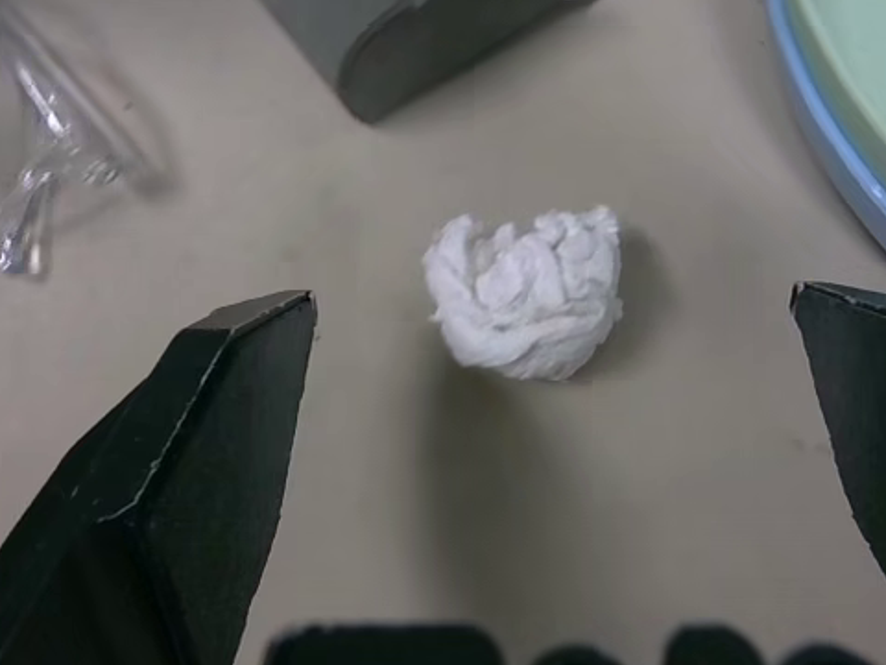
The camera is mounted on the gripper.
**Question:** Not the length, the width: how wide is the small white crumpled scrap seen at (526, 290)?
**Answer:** 3.1 cm.

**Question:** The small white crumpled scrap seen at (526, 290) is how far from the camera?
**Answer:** 12.1 cm.

